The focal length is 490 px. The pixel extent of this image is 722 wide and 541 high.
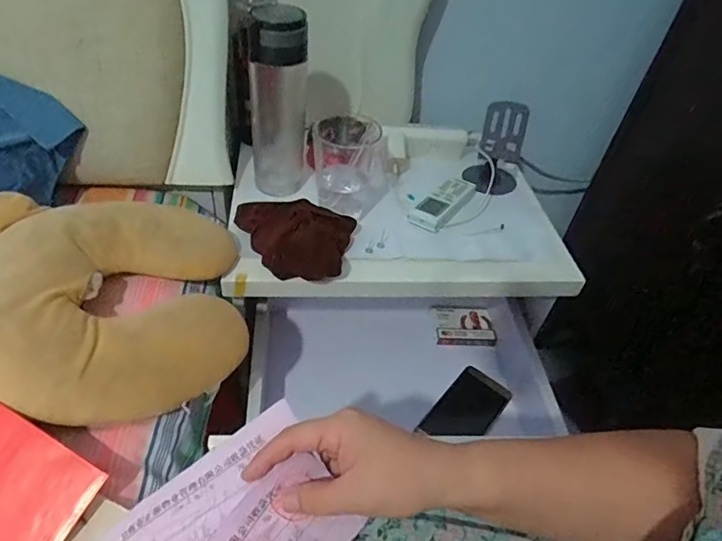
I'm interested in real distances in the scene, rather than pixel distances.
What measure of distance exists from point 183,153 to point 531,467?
567 mm

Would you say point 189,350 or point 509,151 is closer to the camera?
point 189,350

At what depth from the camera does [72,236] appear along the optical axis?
1.686 feet

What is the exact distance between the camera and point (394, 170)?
777 millimetres

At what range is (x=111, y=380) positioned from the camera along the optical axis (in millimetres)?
422

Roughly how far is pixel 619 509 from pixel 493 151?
53.2cm

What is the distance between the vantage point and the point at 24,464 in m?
0.388

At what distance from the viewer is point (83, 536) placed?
379 millimetres

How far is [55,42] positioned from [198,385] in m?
0.442

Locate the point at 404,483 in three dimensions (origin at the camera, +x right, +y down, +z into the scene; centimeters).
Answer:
(2.7, 13.5, 31.6)

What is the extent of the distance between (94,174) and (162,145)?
10.3cm

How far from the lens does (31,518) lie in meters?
0.373

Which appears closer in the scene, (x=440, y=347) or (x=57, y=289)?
(x=57, y=289)

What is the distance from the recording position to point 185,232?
0.569 m

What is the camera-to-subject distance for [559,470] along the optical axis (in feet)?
1.118

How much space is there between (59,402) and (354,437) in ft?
0.872

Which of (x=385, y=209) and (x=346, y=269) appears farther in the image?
(x=385, y=209)

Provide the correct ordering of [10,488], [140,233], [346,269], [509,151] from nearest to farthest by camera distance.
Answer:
[10,488] < [140,233] < [346,269] < [509,151]

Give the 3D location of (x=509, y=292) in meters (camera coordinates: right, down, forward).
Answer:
(0.189, 0.028, 0.650)

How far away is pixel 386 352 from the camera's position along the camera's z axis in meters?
0.750

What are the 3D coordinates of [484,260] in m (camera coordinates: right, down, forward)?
(0.158, -0.013, 0.653)

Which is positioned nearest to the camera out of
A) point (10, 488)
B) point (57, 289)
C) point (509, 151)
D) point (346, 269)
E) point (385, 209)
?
point (10, 488)

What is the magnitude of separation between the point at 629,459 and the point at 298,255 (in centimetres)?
36.8
